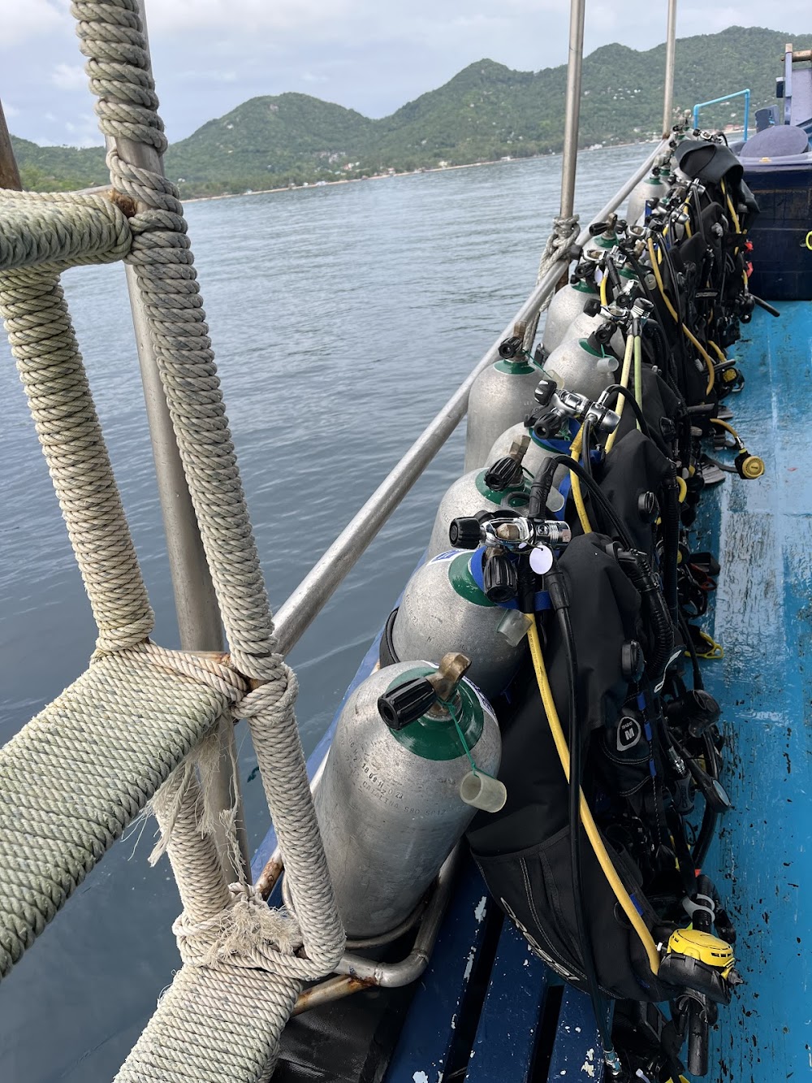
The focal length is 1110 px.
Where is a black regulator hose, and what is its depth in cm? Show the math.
Location: (574, 802)
Opposite edges: (557, 568), (604, 1049)
Apparent span = √((604 − 557)² + (1049 − 568)²) = 483 px
True span ≈ 73.2 cm
Distance = focal length × true span ÷ apparent span = 1110 × 73.2 ÷ 483 = 168.2 cm
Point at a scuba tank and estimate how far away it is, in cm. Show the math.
Location: (403, 786)
Opposite edges: (353, 938), (448, 654)
Apparent span = √((448 − 353)² + (938 − 654)²) = 299 px
True span ≈ 45.5 cm
Distance = focal length × true span ÷ apparent span = 1110 × 45.5 ÷ 299 = 168.9 cm
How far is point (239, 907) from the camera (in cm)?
171.0
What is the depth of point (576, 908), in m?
1.684
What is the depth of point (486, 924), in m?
1.982
